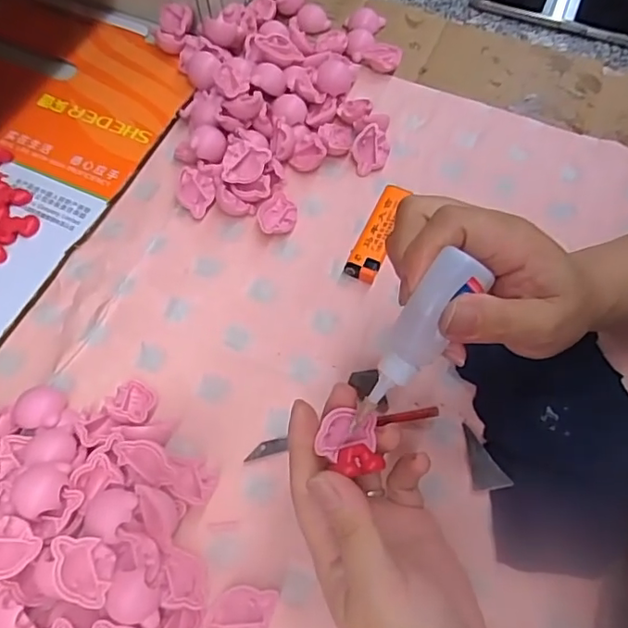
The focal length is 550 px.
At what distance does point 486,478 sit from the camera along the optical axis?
12.64 inches

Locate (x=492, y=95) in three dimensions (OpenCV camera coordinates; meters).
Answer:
(0.152, -0.186, 0.472)

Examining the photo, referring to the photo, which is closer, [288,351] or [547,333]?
[547,333]

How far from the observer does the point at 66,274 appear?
1.285 ft

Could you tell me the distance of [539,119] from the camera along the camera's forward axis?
45.8 centimetres

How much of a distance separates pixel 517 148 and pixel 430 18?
0.552 ft

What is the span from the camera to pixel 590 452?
0.339 metres

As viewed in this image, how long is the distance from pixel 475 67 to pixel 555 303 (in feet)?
1.074

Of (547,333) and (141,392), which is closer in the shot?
(547,333)

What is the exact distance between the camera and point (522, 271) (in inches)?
9.43

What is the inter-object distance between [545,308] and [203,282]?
0.233 metres

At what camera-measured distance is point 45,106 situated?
444 millimetres

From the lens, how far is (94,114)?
0.440 metres

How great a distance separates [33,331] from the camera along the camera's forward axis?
0.369m

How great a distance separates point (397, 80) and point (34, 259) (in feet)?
1.064

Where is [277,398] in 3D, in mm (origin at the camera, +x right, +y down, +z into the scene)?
(-23, 54, 351)

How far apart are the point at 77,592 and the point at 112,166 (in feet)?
0.951

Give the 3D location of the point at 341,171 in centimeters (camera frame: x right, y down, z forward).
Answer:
(2.1, -11.2, 43.4)

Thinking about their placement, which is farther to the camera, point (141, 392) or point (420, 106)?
point (420, 106)

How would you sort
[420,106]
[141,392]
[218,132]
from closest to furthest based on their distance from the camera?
[141,392] < [218,132] < [420,106]

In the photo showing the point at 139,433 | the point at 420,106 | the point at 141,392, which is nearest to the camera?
the point at 139,433

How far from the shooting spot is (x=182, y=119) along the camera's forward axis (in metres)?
0.441

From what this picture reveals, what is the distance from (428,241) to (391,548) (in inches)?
5.79
